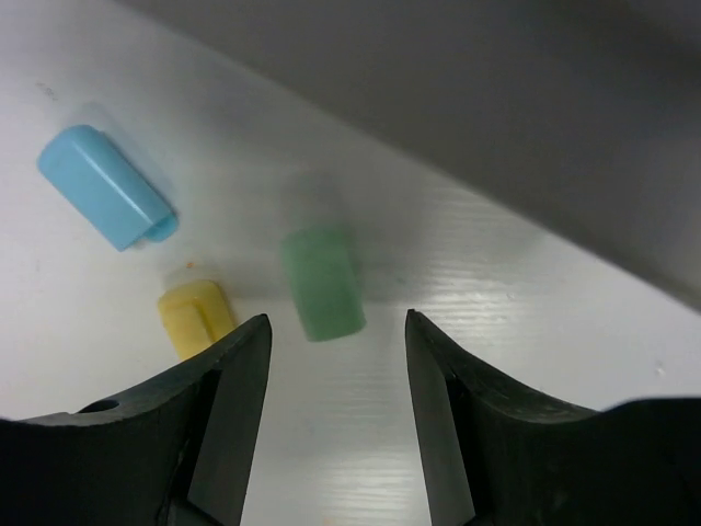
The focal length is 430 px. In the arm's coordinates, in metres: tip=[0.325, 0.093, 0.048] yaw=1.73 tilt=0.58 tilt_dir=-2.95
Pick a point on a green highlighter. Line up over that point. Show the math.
Green highlighter: pixel (318, 263)
Going straight down, the gripper lands at: (339, 311)
Gap right in the picture ≈ -0.007 m
Gap up in the picture ≈ 0.017 m
Picture right, in the arm's axes = (cos(yaw), sin(yaw)) = (cos(1.73), sin(1.73)) = (-0.159, 0.987)
Picture up, in the arm's axes = (-sin(yaw), cos(yaw)) = (-0.987, -0.159)
Move = gap right × picture right + gap up × picture up = -0.007 × (-0.159, 0.987) + 0.017 × (-0.987, -0.159) = (-0.016, -0.010) m
Goal = tip + move = (0.325, 0.093) + (-0.016, -0.010) = (0.309, 0.083) m
Distance to move = √((-0.016)² + (-0.010)²) = 0.019 m
Lined up before moving (within 0.02 m)? 0.019 < 0.02, so yes
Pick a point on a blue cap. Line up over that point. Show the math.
Blue cap: pixel (81, 163)
Going straight down, the gripper lands at: (339, 311)
Gap right in the picture ≈ -0.081 m
Gap up in the picture ≈ 0.055 m
Picture right, in the arm's axes = (cos(yaw), sin(yaw)) = (cos(1.73), sin(1.73)) = (-0.159, 0.987)
Picture up, in the arm's axes = (-sin(yaw), cos(yaw)) = (-0.987, -0.159)
Move = gap right × picture right + gap up × picture up = -0.081 × (-0.159, 0.987) + 0.055 × (-0.987, -0.159) = (-0.041, -0.089) m
Goal = tip + move = (0.325, 0.093) + (-0.041, -0.089) = (0.284, 0.004) m
Distance to move = √((-0.041)² + (-0.089)²) = 0.098 m
Lined up before moving (within 0.02 m)? 0.098 ≥ 0.02, so no
